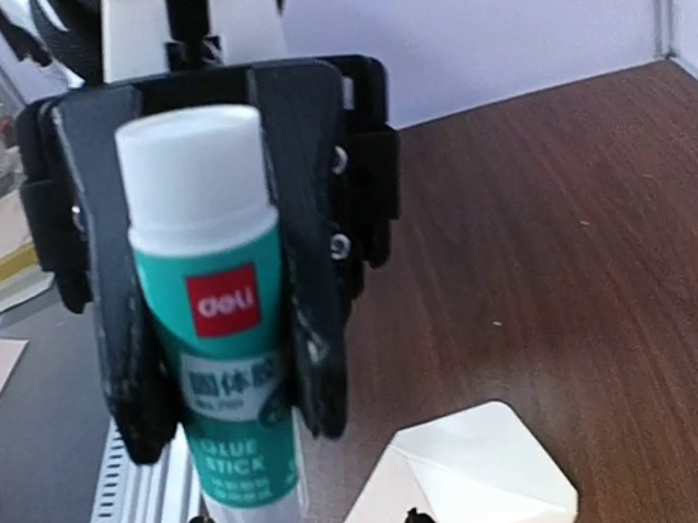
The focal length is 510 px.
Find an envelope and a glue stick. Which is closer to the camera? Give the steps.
Envelope: at (472, 467), depth ≈ 35.7 cm
Glue stick: at (205, 240), depth ≈ 5.7 cm
Depths: 5.7 < 35.7
Answer: glue stick
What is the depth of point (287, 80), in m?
0.104
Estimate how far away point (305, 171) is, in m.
0.082
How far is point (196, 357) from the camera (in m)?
0.063
